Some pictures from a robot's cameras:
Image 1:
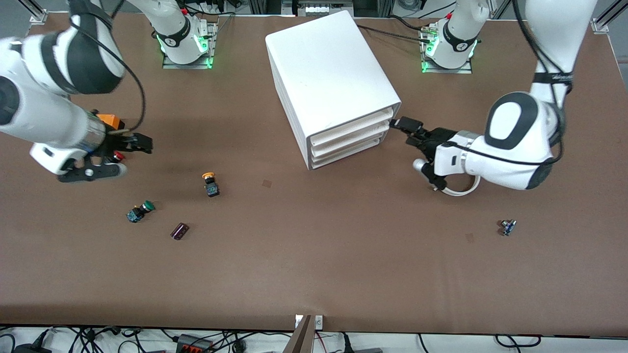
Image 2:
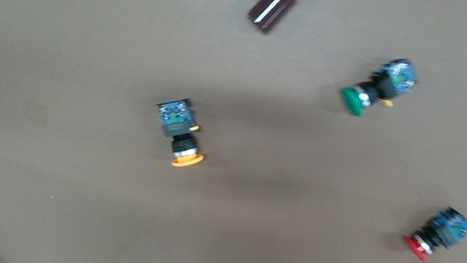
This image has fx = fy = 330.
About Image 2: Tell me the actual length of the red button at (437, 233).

roughly 80 millimeters

